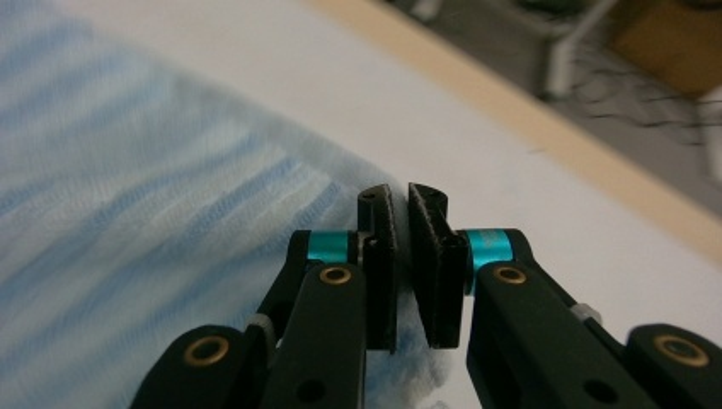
Q: Order point <670, 268> and point <659, 57> by distance to the camera: which is closest?
A: Point <670, 268>.
Q: For point <547, 57> and point <275, 299>, how much farther from the camera is the first?
A: About 144.3 centimetres.
Q: how far between point <275, 299> and point <659, 57>
A: About 220.6 centimetres.
Q: Camera-to-point <215, 232> range?
A: About 14.1 centimetres.
Q: Is the camera more than 7 centimetres away from point <251, 290>? Reply YES or NO.
A: YES.
Q: At what distance from the camera does point <97, 94> appear?
A: About 15.3 centimetres.
